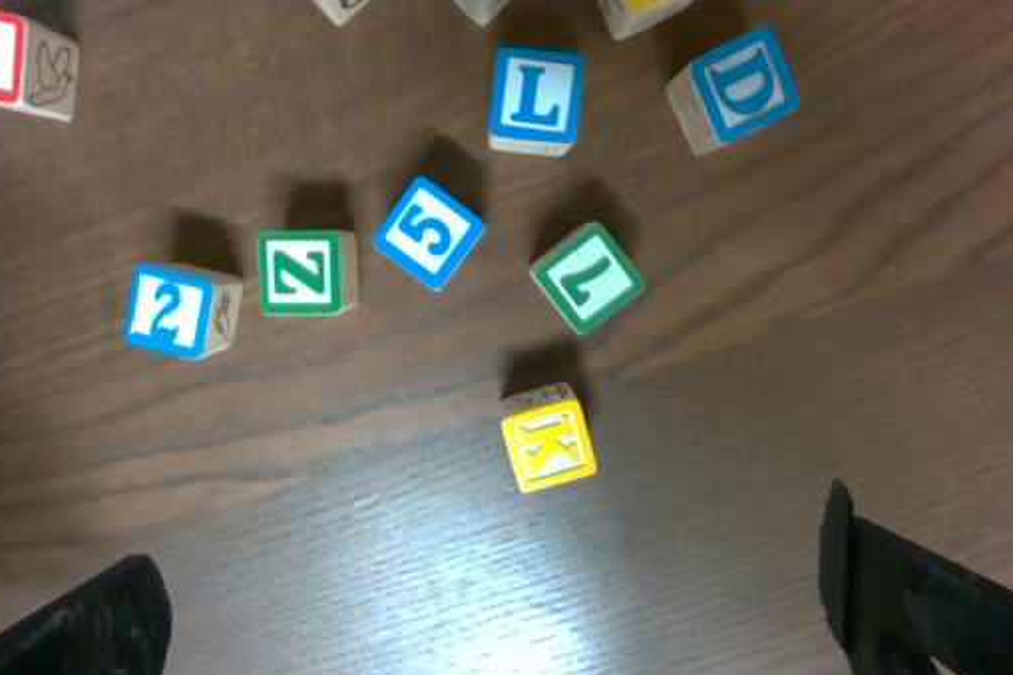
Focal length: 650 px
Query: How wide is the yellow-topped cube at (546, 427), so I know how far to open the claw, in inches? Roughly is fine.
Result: 1 inch
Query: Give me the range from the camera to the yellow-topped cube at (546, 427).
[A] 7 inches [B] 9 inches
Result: B
